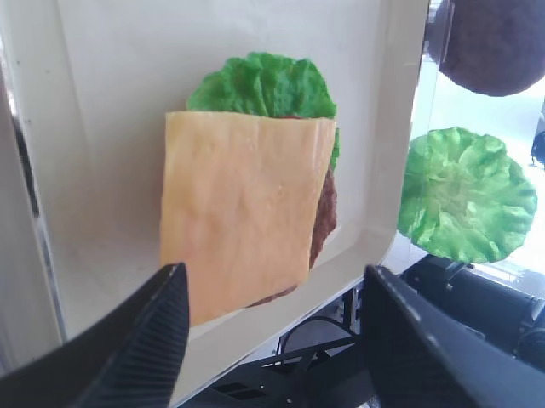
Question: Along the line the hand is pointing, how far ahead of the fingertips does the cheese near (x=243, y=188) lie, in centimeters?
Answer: 5 cm

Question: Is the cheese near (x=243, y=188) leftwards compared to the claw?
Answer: yes

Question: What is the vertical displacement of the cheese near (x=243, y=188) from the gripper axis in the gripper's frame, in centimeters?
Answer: 1 cm up

